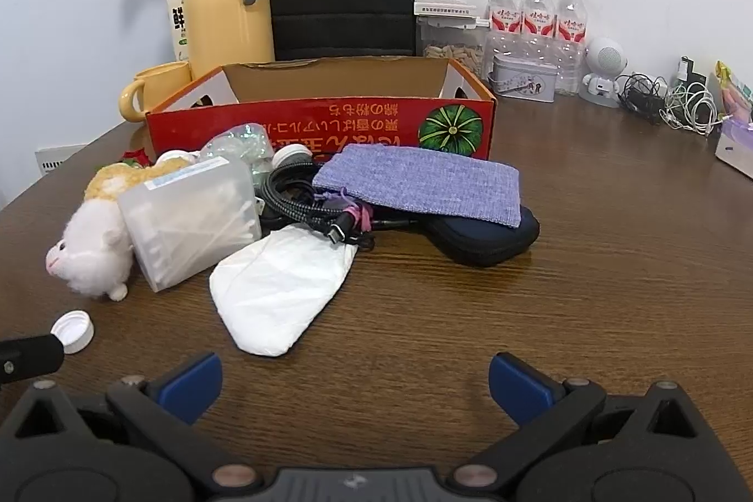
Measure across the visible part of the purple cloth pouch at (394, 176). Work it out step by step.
Physical span ≈ 14.0 cm
Edges: (324, 165), (519, 196)
Span in pixels = sqrt((519 - 324)^2 + (196 - 165)^2) = 197 px
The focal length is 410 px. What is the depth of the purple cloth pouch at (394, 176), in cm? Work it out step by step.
Depth = focal length * physical span / span in pixels = 410 * 14.0 / 197 = 29.1 cm
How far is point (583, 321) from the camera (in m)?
0.214
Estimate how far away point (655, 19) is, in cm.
54.0
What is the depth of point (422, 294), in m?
0.239
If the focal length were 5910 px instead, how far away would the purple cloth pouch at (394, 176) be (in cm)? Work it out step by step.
Depth = focal length * physical span / span in pixels = 5910 * 14.0 / 197 = 420.0 cm
